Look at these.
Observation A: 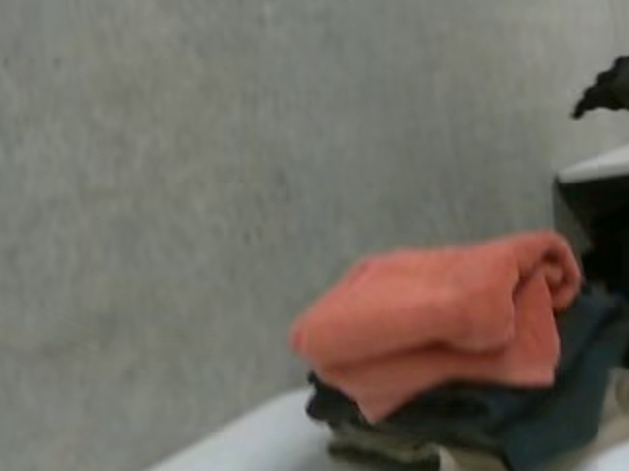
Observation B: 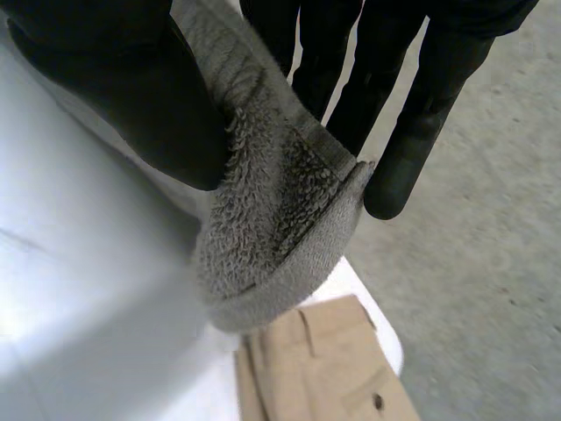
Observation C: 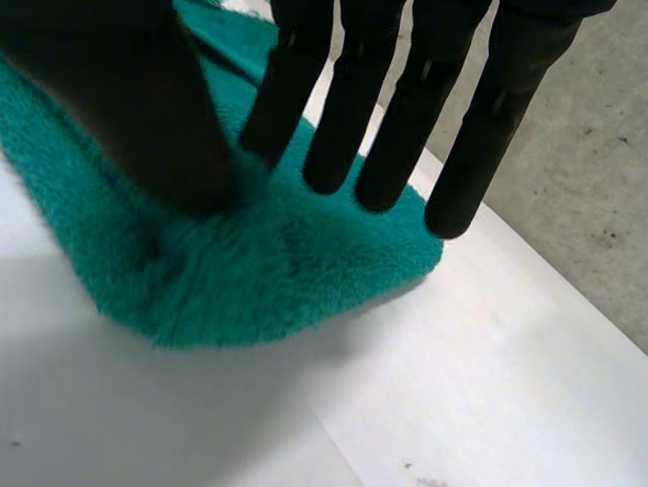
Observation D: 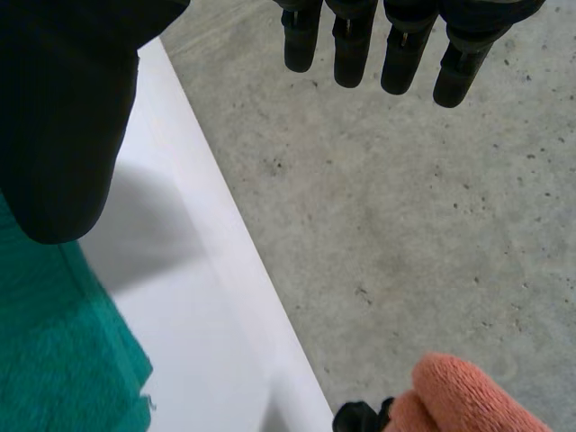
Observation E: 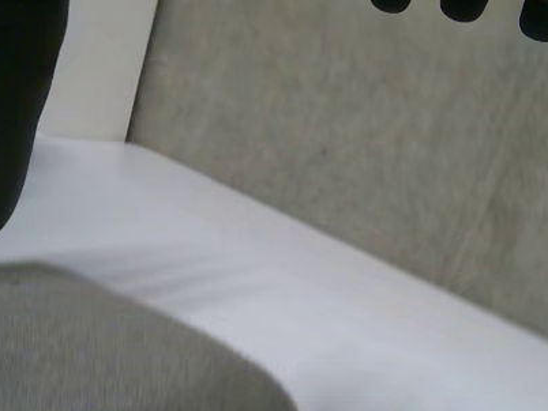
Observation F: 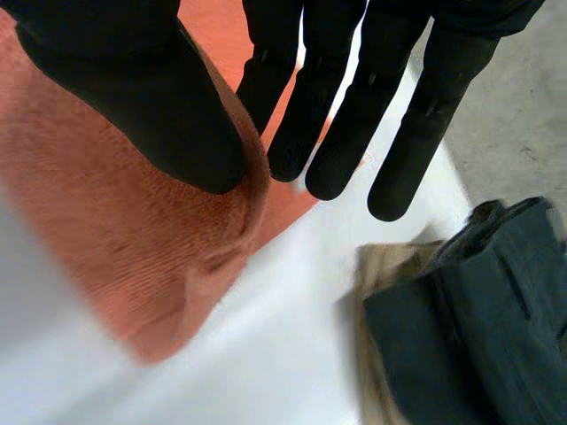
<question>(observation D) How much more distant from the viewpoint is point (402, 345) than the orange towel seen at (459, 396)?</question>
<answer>0.299 meters.</answer>
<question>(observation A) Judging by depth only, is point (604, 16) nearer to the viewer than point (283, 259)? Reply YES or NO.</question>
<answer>NO.</answer>
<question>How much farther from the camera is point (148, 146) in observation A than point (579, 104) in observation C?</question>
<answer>0.323 meters.</answer>
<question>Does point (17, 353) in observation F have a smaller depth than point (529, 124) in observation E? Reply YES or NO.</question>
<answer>YES.</answer>
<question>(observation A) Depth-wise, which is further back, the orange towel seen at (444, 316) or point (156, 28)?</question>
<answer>Point (156, 28).</answer>
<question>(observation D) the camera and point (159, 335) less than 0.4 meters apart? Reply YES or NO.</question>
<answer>YES.</answer>
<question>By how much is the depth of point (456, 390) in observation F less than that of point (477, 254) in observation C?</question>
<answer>0.166 meters.</answer>
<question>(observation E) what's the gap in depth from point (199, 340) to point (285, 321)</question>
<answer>0.095 meters.</answer>
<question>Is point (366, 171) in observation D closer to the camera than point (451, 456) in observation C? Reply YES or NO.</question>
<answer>NO.</answer>
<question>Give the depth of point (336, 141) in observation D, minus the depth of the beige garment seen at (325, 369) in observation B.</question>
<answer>0.115 meters.</answer>
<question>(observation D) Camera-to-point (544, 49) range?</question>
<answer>0.431 meters.</answer>
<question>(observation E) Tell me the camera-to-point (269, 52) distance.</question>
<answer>0.750 meters.</answer>
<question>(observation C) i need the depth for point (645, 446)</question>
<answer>0.296 meters.</answer>
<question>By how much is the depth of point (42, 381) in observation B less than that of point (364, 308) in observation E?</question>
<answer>0.257 meters.</answer>
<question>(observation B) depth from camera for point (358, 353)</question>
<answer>0.406 meters.</answer>
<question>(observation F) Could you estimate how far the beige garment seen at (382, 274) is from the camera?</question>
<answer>0.309 meters.</answer>
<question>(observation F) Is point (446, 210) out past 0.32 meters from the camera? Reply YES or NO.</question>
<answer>YES.</answer>
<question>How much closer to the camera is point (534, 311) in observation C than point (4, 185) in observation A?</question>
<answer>0.384 meters.</answer>
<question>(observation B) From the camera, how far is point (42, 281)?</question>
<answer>0.275 meters.</answer>
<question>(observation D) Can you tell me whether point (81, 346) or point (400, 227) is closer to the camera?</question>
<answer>Point (81, 346).</answer>
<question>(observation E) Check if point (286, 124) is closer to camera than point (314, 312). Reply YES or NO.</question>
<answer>NO.</answer>
